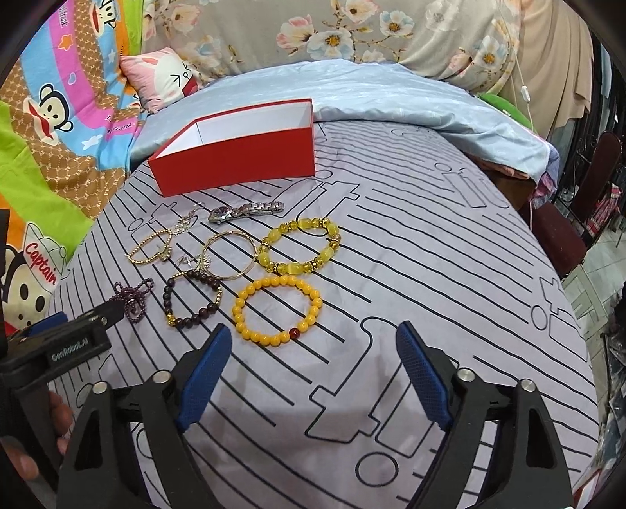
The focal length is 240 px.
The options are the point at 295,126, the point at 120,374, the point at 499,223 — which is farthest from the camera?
the point at 295,126

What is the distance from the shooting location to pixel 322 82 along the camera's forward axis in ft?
2.053

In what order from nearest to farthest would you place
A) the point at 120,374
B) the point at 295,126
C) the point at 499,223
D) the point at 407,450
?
1. the point at 407,450
2. the point at 120,374
3. the point at 499,223
4. the point at 295,126

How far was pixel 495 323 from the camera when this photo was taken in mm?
151

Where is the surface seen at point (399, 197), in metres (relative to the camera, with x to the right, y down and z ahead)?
(0.095, -0.074, 0.253)

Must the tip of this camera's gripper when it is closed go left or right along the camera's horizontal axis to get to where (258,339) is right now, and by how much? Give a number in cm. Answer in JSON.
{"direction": "left", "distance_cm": 4.0}

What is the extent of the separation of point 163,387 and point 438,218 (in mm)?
261

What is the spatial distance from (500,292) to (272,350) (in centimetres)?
19.6

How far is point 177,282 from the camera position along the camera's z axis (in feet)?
0.668

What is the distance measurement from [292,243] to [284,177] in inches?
4.65

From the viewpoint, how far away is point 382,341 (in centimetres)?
15.7

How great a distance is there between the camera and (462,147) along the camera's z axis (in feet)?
1.421

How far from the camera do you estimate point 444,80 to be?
2.719 feet

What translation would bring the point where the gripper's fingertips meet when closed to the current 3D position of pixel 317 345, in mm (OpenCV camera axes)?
(1, 19, 31)

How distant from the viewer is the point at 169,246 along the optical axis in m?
0.232

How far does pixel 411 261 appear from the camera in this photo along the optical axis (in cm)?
19.8

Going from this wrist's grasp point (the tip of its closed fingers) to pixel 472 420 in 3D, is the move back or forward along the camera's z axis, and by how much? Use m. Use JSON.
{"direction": "back", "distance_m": 0.081}

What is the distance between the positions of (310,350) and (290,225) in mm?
124

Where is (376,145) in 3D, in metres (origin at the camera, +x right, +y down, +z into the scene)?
(0.098, -0.187, 0.344)

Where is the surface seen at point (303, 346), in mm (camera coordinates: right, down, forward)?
(-8, 57, 160)

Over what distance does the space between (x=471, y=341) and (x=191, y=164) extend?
1.155 feet

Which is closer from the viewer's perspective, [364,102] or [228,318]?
[228,318]

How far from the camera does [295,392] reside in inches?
5.46

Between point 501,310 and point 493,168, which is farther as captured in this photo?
point 493,168

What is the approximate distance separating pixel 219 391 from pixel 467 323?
7.38 inches

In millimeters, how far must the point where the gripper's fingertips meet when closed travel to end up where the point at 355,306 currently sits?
56

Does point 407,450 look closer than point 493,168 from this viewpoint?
Yes
